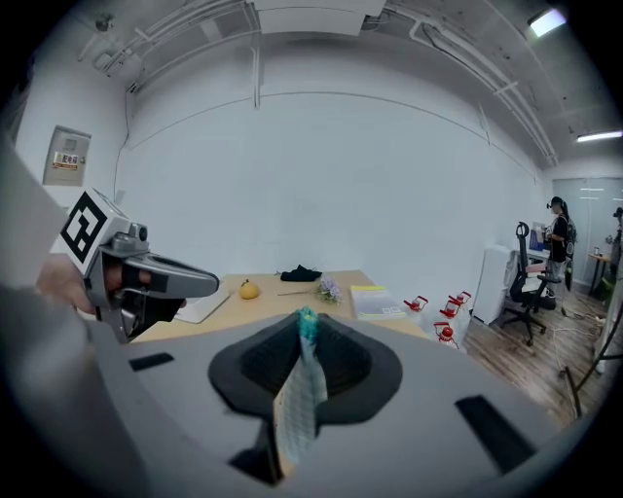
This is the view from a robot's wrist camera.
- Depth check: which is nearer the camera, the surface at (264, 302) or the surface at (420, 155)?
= surface at (264, 302)
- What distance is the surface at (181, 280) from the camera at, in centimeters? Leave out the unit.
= 12.2
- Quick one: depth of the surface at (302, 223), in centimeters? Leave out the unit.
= 97.8
